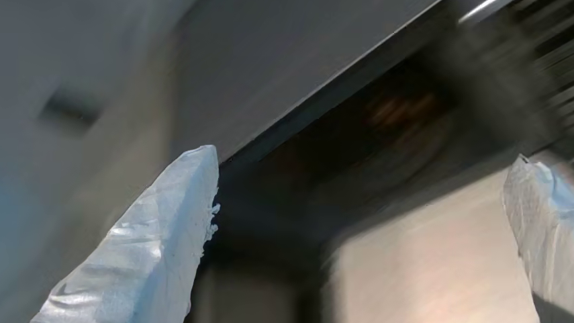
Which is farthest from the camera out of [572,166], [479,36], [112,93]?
[112,93]

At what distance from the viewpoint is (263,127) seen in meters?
0.386

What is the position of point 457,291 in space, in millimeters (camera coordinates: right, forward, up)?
(204, 492, -155)

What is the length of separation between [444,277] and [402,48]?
1.068 feet

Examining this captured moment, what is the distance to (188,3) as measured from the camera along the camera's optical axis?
67.9 centimetres

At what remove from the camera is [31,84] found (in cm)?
78.9

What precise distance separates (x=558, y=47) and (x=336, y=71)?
0.166 meters

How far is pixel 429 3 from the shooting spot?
28.1 cm

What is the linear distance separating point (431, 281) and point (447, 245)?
0.164 feet

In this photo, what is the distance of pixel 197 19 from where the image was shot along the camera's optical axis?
24.31 inches

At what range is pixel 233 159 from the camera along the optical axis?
16.24 inches

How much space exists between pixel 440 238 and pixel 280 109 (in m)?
0.292

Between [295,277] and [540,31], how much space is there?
0.448 m

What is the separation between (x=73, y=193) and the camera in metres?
1.056

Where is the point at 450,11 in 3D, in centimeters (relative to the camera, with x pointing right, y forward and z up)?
(10.7, 27.9, 9.8)

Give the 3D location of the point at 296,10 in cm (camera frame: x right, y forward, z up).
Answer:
(1.0, 41.3, 14.1)

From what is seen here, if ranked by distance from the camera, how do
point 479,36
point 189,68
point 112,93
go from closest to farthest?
point 479,36, point 189,68, point 112,93

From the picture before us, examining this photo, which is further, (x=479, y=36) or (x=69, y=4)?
(x=69, y=4)

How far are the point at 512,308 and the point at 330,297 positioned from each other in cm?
26.8

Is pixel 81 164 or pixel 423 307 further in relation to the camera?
pixel 81 164

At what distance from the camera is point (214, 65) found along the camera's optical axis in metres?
0.515

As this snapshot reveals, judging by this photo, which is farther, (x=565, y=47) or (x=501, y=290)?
(x=501, y=290)

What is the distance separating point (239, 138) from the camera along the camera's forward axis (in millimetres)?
411
